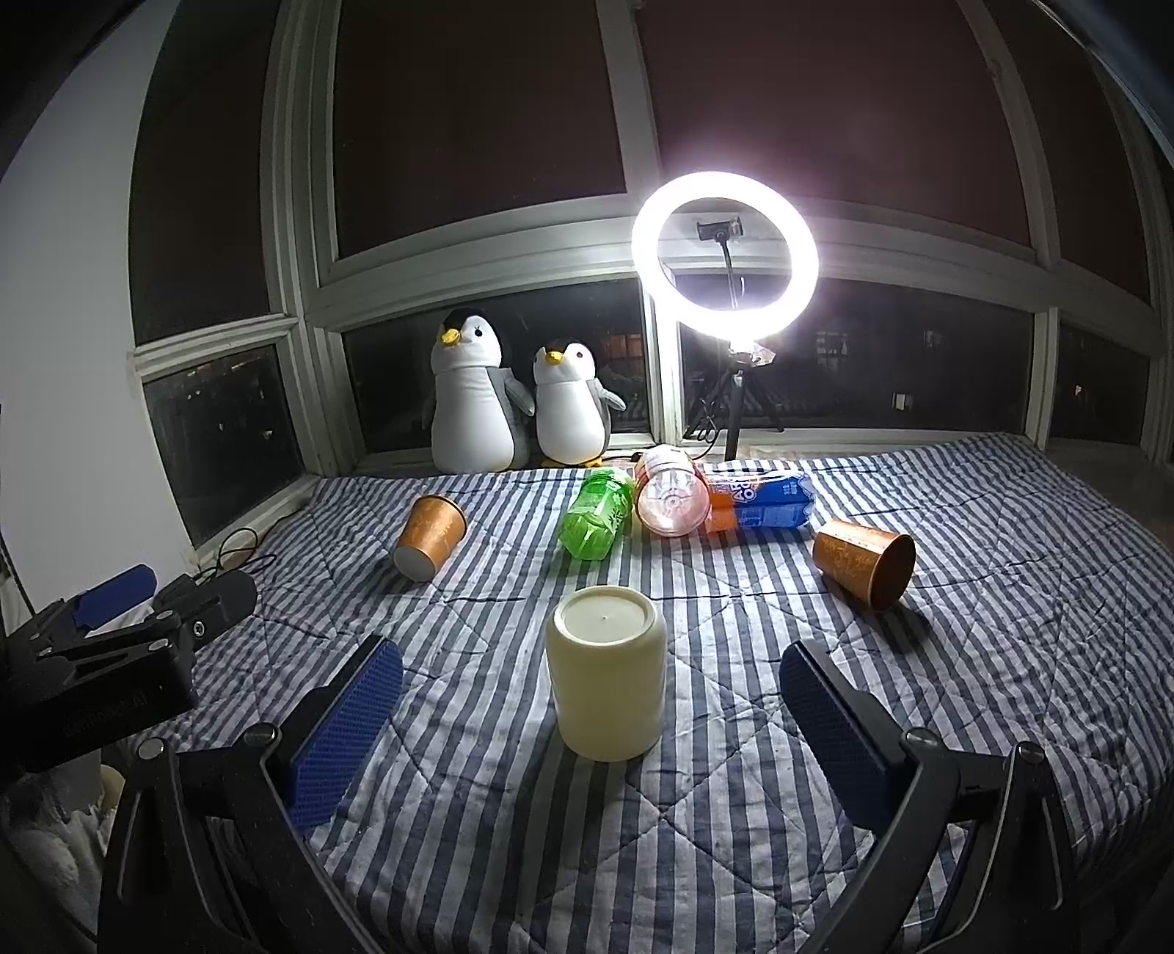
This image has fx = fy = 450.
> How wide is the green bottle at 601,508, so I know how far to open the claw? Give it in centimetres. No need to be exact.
Approximately 6 cm
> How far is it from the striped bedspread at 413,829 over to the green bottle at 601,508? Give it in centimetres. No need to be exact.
Approximately 36 cm
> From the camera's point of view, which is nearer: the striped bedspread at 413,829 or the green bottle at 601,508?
The striped bedspread
